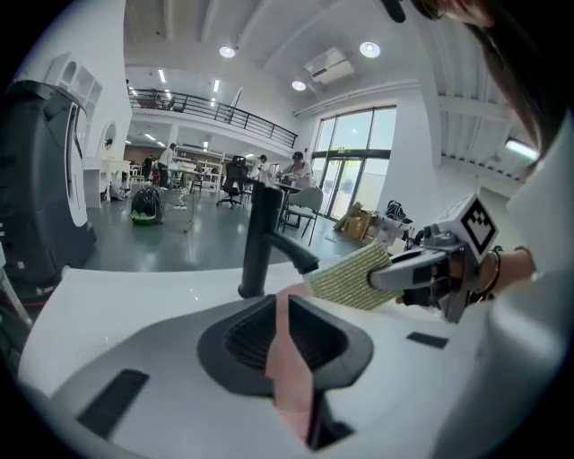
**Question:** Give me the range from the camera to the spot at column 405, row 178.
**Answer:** The camera is 2.57 m from the spot at column 405, row 178.

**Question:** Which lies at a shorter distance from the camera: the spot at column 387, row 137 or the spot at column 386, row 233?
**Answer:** the spot at column 386, row 233

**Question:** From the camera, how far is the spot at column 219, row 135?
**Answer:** Close to 4.26 m.

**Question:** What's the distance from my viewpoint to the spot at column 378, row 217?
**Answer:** Somewhere near 2.91 m.

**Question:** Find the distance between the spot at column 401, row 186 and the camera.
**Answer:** 2.67 m.

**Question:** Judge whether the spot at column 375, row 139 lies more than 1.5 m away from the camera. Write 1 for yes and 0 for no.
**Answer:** 1

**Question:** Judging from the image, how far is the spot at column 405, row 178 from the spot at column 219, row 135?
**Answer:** Roughly 6.21 m in a straight line.

